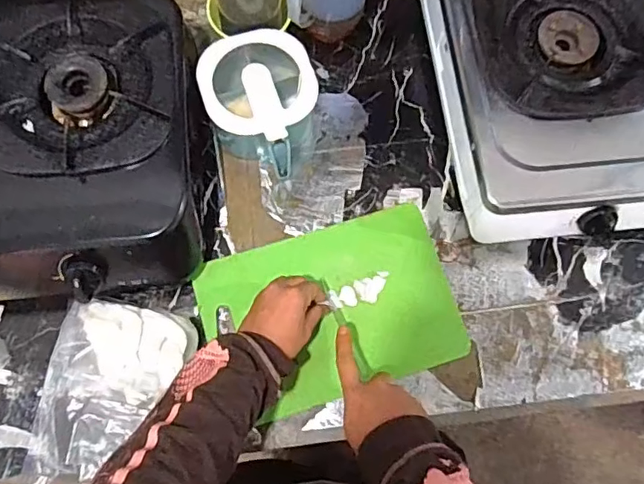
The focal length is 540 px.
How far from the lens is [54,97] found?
0.628 metres

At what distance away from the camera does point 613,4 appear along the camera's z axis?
0.665m

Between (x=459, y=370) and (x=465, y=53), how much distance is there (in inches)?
14.85

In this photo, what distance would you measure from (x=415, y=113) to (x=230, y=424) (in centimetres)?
49.0

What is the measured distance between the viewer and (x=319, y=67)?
764 mm

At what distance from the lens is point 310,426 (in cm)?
63.1

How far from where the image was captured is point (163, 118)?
610 millimetres

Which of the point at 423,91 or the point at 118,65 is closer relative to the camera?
the point at 118,65

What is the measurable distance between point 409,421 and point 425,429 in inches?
0.63

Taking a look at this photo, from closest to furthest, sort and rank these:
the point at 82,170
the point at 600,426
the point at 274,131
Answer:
1. the point at 82,170
2. the point at 274,131
3. the point at 600,426

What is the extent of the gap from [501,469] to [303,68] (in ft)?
4.045

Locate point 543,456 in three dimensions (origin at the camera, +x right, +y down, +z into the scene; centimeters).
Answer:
(59.1, 57.1, 144.7)

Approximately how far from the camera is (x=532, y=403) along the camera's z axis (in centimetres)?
65.4

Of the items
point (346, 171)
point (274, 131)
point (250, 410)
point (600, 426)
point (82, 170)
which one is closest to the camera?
point (250, 410)

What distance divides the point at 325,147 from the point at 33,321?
1.418 feet

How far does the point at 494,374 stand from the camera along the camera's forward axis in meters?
0.655

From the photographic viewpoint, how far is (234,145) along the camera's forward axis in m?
0.729

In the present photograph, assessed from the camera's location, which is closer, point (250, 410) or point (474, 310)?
point (250, 410)

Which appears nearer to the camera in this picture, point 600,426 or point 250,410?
point 250,410

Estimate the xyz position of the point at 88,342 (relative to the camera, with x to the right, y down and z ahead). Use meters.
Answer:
(-0.263, 0.113, 0.612)

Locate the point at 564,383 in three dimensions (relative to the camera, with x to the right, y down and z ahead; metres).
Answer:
(0.293, 0.171, 0.657)

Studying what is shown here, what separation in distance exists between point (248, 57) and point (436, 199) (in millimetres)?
302

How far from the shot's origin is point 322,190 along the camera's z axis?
0.716m
